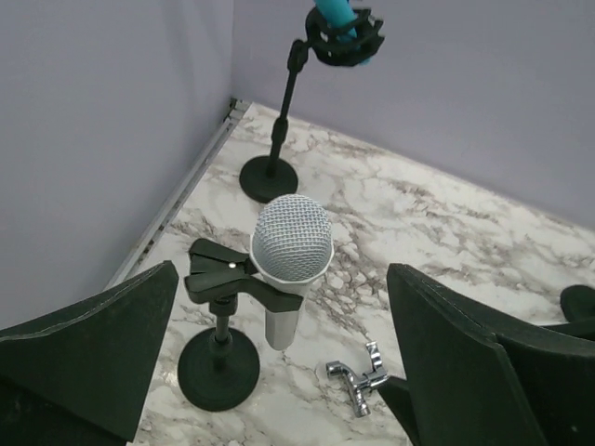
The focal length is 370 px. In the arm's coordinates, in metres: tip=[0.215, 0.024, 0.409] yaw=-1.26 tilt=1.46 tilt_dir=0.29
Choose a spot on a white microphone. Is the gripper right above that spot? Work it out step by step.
White microphone: pixel (290, 269)
Where the gripper would land: (238, 406)
Offset right in the picture ~ 0.010 m
Offset up in the picture ~ 0.024 m
Picture right, in the arm's axes = (cos(yaw), sin(yaw)) = (cos(-1.26), sin(-1.26)) = (0.306, -0.952)
Picture up, in the arm's axes = (-sin(yaw), cos(yaw)) = (0.952, 0.306)
Move = offset right * picture right + offset up * picture up = 0.010 * (0.306, -0.952) + 0.024 * (0.952, 0.306) = (0.026, -0.002) m
Target = tip + move = (0.215, 0.024) + (0.026, -0.002) = (0.241, 0.022) m
Distance to move = sqrt(0.026**2 + (-0.002)**2) = 0.026 m
Lined up (within 0.02 m)? 0.026 >= 0.02, so no
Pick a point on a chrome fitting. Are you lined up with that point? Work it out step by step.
Chrome fitting: pixel (358, 381)
Where the gripper would land: (238, 406)
Offset right in the picture ~ 0.162 m
Offset up in the picture ~ 0.034 m
Picture right, in the arm's axes = (cos(yaw), sin(yaw)) = (cos(-1.26), sin(-1.26)) = (0.306, -0.952)
Picture up, in the arm's axes = (-sin(yaw), cos(yaw)) = (0.952, 0.306)
Move = offset right * picture right + offset up * picture up = 0.162 * (0.306, -0.952) + 0.034 * (0.952, 0.306) = (0.082, -0.144) m
Target = tip + move = (0.215, 0.024) + (0.082, -0.144) = (0.297, -0.120) m
Distance to move = sqrt(0.082**2 + (-0.144)**2) = 0.166 m
Lined up (within 0.02 m)? 0.166 >= 0.02, so no
